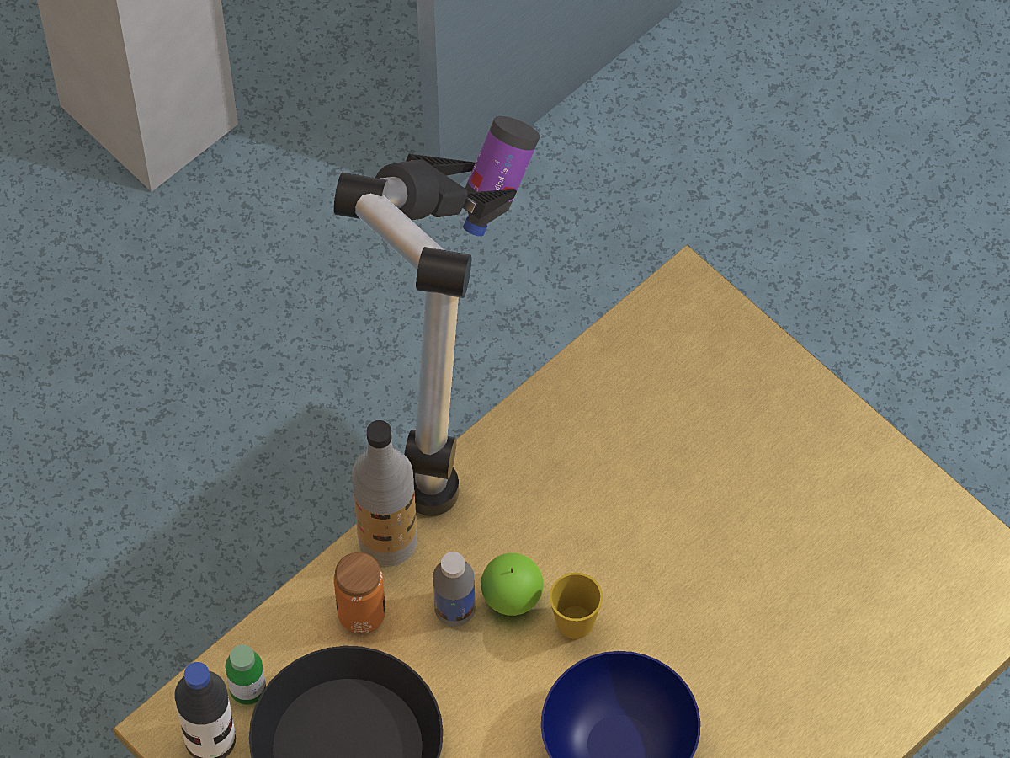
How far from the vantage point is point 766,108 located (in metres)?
5.481

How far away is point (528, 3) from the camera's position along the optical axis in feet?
16.927

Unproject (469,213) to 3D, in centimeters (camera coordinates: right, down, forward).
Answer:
(-4.7, -21.8, 456.9)

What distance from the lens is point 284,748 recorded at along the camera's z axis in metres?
4.316

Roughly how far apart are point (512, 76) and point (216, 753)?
1.409 m

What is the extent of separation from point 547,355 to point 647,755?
1092 millimetres

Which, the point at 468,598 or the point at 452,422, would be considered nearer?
the point at 468,598

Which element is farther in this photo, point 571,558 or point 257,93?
point 257,93

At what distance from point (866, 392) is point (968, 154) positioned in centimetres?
46.0

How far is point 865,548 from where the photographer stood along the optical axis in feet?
14.588

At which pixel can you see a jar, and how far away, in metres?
(359, 593), 4.289 metres

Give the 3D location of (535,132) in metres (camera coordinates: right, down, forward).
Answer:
(0.040, -0.322, 4.542)

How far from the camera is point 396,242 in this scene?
4.241 m

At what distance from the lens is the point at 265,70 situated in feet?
18.113

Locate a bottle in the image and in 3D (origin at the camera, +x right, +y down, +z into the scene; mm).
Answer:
[245, 675], at (-321, 365, 4282)

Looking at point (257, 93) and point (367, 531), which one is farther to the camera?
point (257, 93)

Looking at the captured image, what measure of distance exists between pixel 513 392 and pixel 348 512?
661 mm

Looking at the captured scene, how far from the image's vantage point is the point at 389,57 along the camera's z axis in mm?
5531

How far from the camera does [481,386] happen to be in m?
5.246
